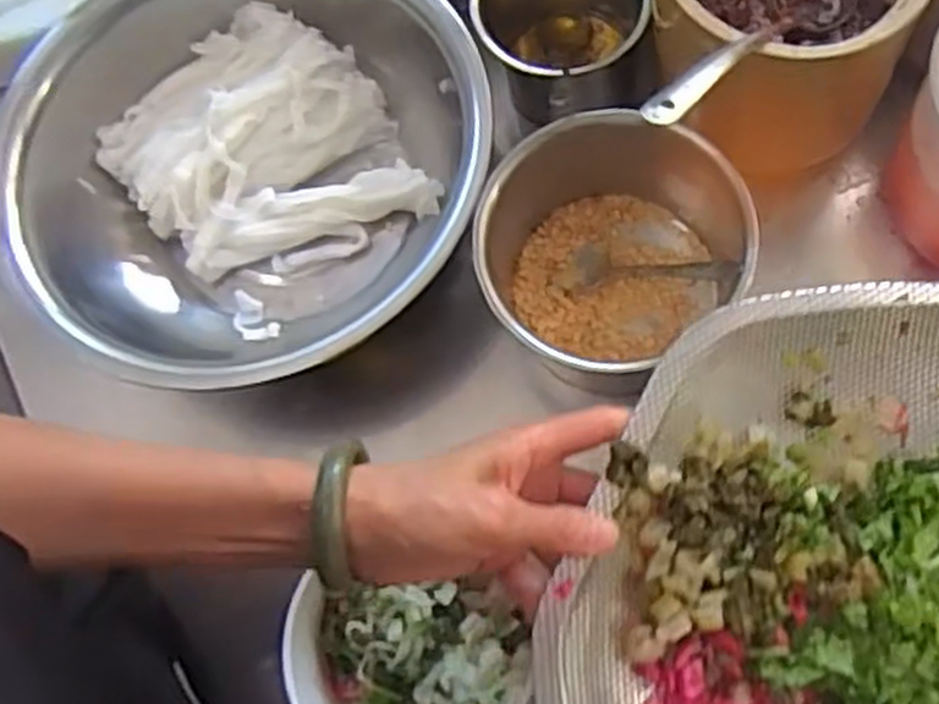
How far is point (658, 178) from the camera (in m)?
0.51
